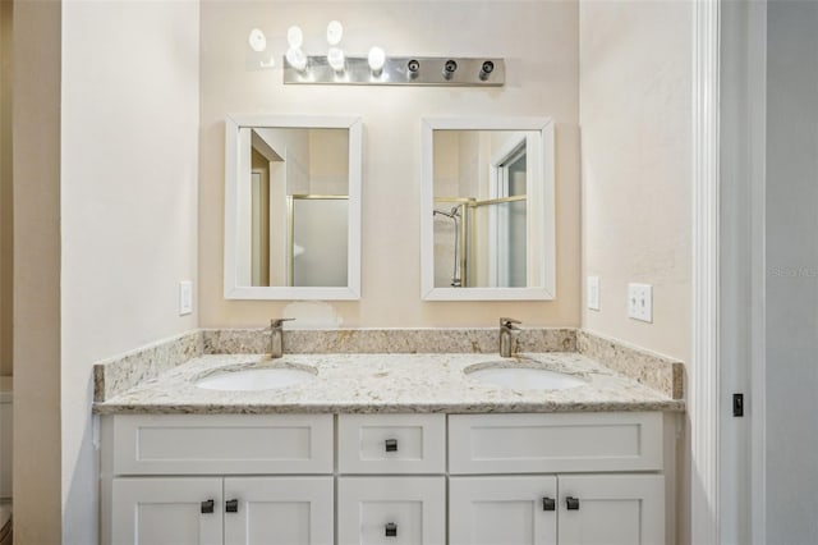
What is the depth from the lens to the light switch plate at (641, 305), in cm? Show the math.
Opposite edges: (640, 283), (640, 321)
Real size across the view ≈ 11.9 cm
Size in the image = 321 - 283 = 38 px
Focal length ≈ 400 px
Depth = focal length · real size / size in the image = 400 · 11.9 / 38 = 125.3 cm
